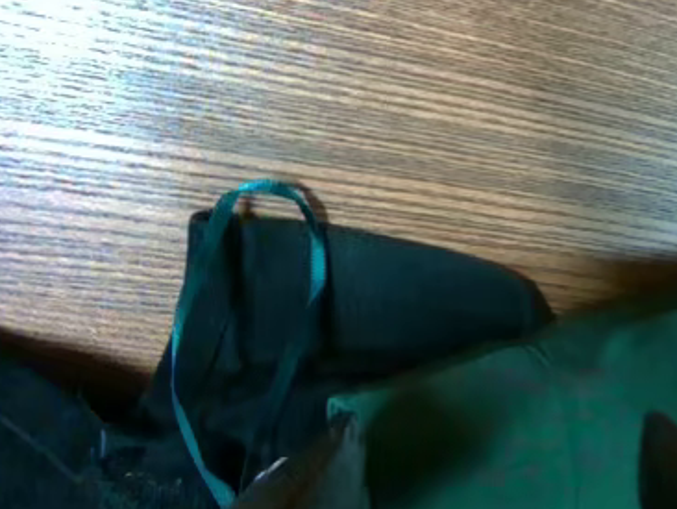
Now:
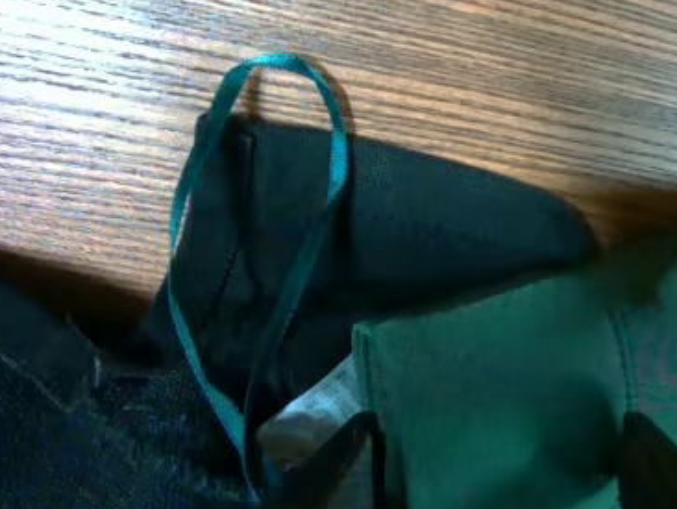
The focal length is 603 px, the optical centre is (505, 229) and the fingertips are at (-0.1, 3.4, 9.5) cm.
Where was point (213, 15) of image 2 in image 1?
[207, 129]
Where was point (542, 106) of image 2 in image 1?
[493, 192]
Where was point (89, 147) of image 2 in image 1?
[98, 242]
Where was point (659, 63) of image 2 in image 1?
[592, 152]
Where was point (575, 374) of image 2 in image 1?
[526, 433]
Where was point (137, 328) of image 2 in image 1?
[138, 403]
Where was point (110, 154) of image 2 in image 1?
[115, 248]
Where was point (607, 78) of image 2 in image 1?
[548, 167]
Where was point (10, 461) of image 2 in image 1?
out of view
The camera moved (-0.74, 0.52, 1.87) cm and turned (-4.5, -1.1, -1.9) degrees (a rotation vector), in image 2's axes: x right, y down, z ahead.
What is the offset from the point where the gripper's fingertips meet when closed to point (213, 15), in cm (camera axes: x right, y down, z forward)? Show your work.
In image 1: (207, 129)
Lens distortion: small
Corrected for the turn = (207, 129) rotated by (4.5, 1.1, 1.9) degrees = (221, 71)
Disparity in y = 71 - 15 = 56 px
Pixels from centre = 71 - 229 = -158 px
Depth = (focal length * move down - pixels from centre * move ahead) / disparity = (603 * 0.52 - (-158) * 1.87) / 56 = (313.56 - (-295.46)) / 56 = 609.02 / 56 = 10.9 cm
Right of the camera = (x - centre x) * depth / focal length = (213 - 505) * 10.9 / 603 = -5.3 cm
Down from the camera = (y - centre y) * depth / focal length = (15 - 229) * 10.9 / 603 = -3.9 cm
Offset = (right, down, depth) - fingertips = (-5.3, -3.9, 10.9) - (-0.1, 3.4, 9.5) = (-5.2, -7.3, 1.4) cm
Between the fingers? no
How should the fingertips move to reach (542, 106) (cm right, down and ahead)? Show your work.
In image 1: (493, 192)
Lens distortion: small
Corrected for the turn = (493, 192) rotated by (4.5, 1.1, 1.9) degrees = (507, 144)
Disparity in y = 144 - 106 = 38 px
Pixels from centre = 144 - 229 = -85 px
Depth = (focal length * move down - pixels from centre * move ahead) / disparity = (603 * 0.52 - (-85) * 1.87) / 38 = (313.56 - (-158.95)) / 38 = 472.51 / 38 = 12.4 cm
Right of the camera = (x - centre x) * depth / focal length = (542 - 505) * 12.4 / 603 = 0.8 cm
Down from the camera = (y - centre y) * depth / focal length = (106 - 229) * 12.4 / 603 = -2.5 cm
Offset = (right, down, depth) - fingertips = (0.8, -2.5, 12.4) - (-0.1, 3.4, 9.5) = (0.9, -5.9, 2.9) cm
Between the fingers? no
